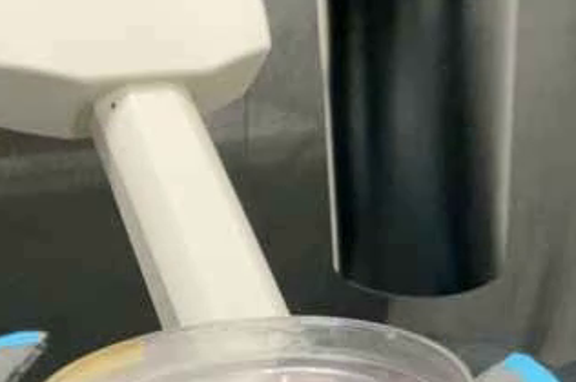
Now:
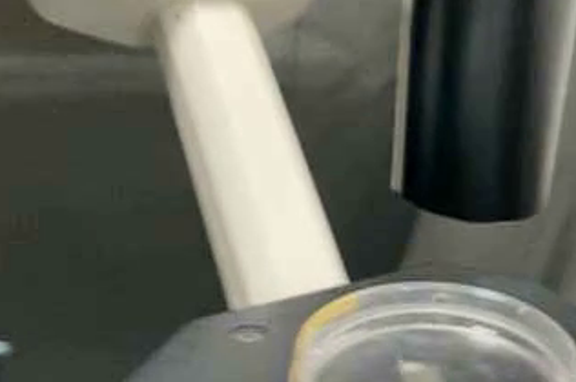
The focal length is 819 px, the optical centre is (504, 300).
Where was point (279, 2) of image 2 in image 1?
[220, 80]
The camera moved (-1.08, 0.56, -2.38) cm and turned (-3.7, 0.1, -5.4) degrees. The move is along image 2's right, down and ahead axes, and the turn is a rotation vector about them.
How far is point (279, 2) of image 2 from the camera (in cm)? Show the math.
In image 1: (220, 80)
Lens distortion: small
Without the rotation = (220, 80) rotated by (3.7, -0.1, 5.4) degrees = (237, -5)
Shift in x = 237 - 279 = -42 px
Pixels from centre = 237 - 504 = -267 px
Depth = (focal length · move right - pixels from centre · move ahead) / shift = (819 · (-1.08) - (-267) · (-2.38)) / (-42) = (-884.52 - 635.46) / (-42) = -1519.98 / (-42) = 36.2 cm
